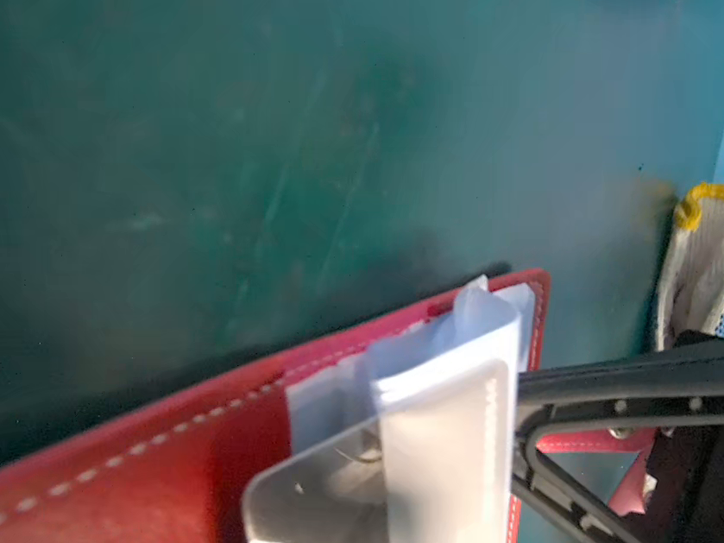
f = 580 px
* **farther from viewpoint the spot at pixel 151,437 vs the spot at pixel 394,200:** the spot at pixel 394,200
* **farther from viewpoint the spot at pixel 298,451 vs the spot at pixel 577,53:** the spot at pixel 577,53
* **range to the spot at pixel 297,224:** 8.4 cm
* **depth of the spot at pixel 135,380:** 6.8 cm
* **the spot at pixel 568,233 z distance from camera:** 18.3 cm
* **line length the spot at pixel 297,224 to the spot at pixel 568,233:** 12.5 cm
